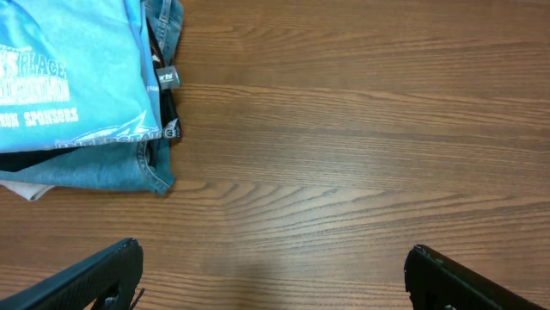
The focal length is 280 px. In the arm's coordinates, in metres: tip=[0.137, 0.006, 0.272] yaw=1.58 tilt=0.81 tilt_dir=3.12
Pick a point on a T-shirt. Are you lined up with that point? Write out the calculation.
T-shirt: pixel (70, 78)
Spot straight below the gripper: (266, 258)
Gap right in the picture ≈ -0.201 m
Gap up in the picture ≈ 0.164 m
Picture right, in the arm's axes = (cos(yaw), sin(yaw)) = (cos(1.58), sin(1.58)) = (-0.009, 1.000)
Picture up, in the arm's axes = (-sin(yaw), cos(yaw)) = (-1.000, -0.009)
Move = gap right · picture right + gap up · picture up = -0.201 · (-0.009, 1.000) + 0.164 · (-1.000, -0.009) = (-0.162, -0.202) m
Goal = tip + move = (0.137, 0.006) + (-0.162, -0.202) = (-0.025, -0.196) m
Distance to move = √((-0.162)² + (-0.202)²) = 0.259 m
Lined up (within 0.02 m)? 0.259 ≥ 0.02, so no
